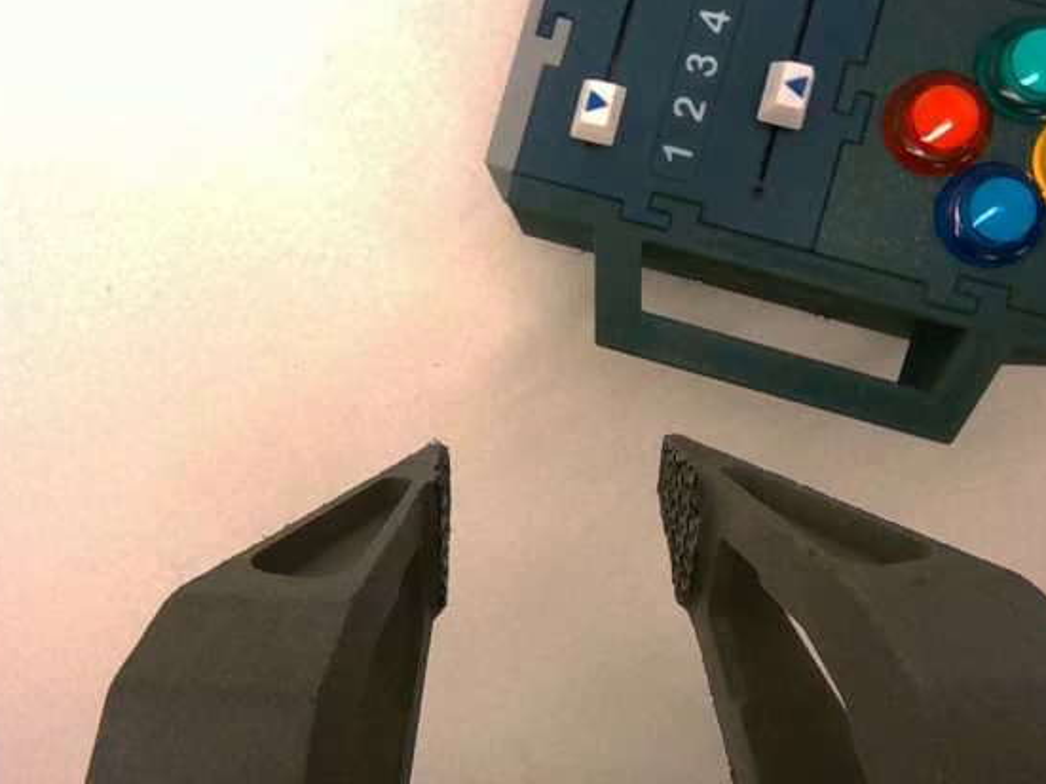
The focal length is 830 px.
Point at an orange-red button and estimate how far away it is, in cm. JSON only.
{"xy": [938, 111], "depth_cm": 24.8}
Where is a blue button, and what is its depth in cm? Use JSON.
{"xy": [988, 204], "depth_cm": 24.6}
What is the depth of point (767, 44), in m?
0.262
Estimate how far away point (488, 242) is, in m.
0.355
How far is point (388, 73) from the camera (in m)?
0.359
